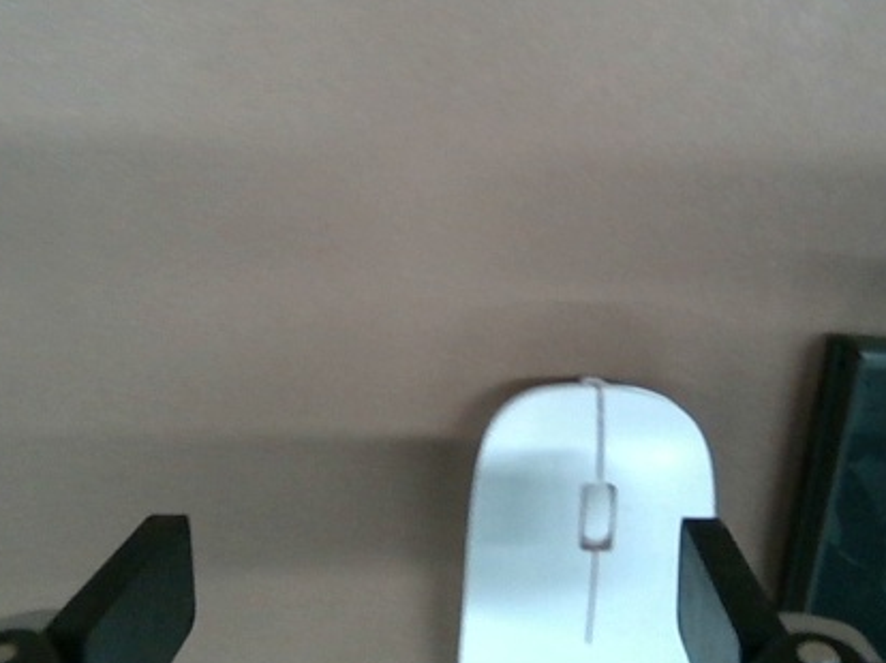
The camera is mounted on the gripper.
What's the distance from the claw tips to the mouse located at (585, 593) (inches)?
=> 1.6 inches
